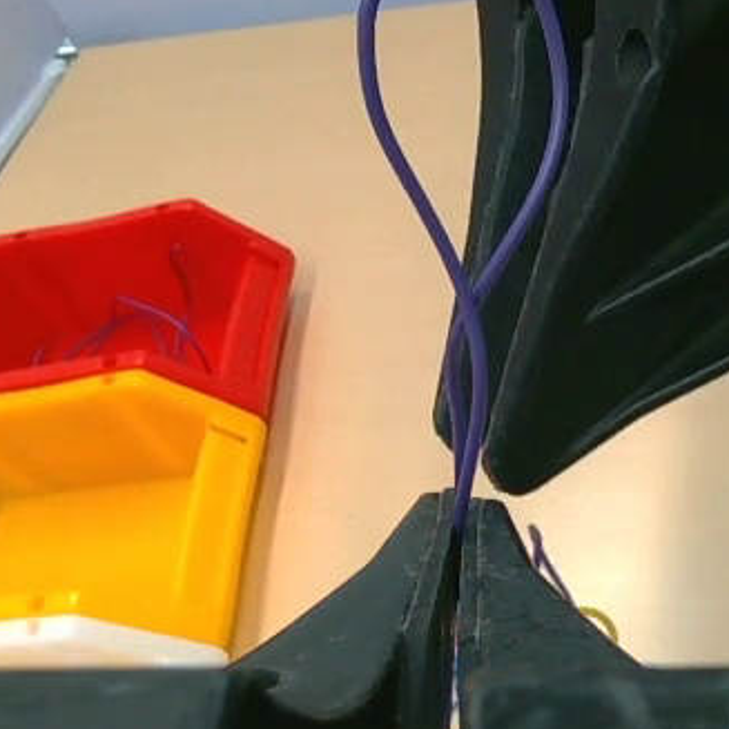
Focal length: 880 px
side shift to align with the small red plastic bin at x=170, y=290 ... Left by 18.6 cm.
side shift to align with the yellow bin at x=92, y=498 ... Left by 21.1 cm.
